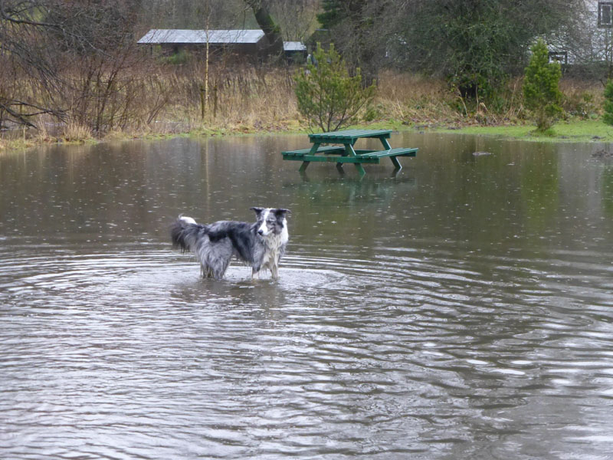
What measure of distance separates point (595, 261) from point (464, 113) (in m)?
25.2

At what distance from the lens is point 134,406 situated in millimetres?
5375

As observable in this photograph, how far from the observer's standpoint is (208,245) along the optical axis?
9.06 m

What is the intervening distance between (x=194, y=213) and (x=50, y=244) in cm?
286

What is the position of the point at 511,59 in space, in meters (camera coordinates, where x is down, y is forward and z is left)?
(-6.81, 34.56, -8.18)

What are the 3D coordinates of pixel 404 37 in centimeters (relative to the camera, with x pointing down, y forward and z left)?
(-797, 3581, -404)

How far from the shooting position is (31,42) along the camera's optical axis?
80.5ft

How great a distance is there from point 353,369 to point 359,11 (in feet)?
125

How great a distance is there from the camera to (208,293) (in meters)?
8.56

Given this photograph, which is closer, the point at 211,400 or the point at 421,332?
the point at 211,400

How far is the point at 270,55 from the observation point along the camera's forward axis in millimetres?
57344

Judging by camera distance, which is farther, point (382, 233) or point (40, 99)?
point (40, 99)

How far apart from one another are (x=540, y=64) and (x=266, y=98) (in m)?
10.8

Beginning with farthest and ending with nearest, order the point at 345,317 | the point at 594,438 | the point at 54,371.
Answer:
1. the point at 345,317
2. the point at 54,371
3. the point at 594,438

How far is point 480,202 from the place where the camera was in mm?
14539

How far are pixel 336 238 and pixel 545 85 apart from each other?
18.1 m

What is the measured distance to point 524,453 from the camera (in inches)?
185

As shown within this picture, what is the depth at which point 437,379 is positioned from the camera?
592cm

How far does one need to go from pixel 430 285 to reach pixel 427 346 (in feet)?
7.00

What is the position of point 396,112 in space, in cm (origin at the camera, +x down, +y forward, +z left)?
(-471, 3462, -360)

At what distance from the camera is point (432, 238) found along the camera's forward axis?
37.2 ft

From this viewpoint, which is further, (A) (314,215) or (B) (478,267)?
(A) (314,215)

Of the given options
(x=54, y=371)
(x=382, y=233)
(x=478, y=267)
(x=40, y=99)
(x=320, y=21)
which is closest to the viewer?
(x=54, y=371)
